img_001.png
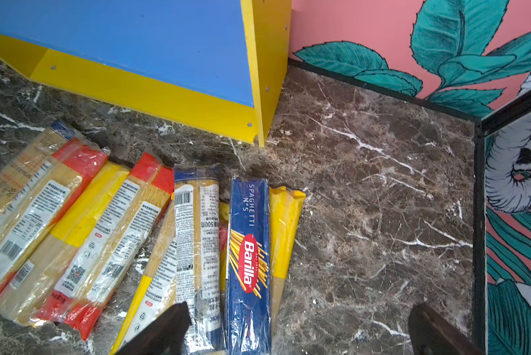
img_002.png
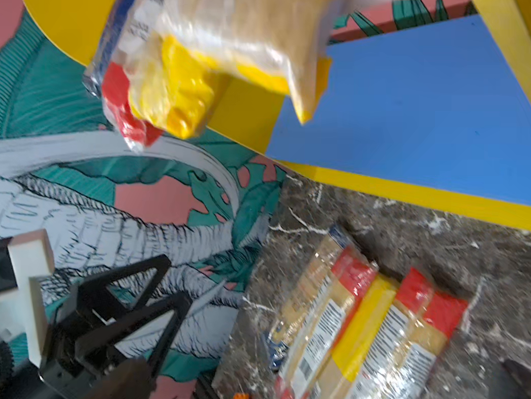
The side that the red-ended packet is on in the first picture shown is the left.
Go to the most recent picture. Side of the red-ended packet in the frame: right.
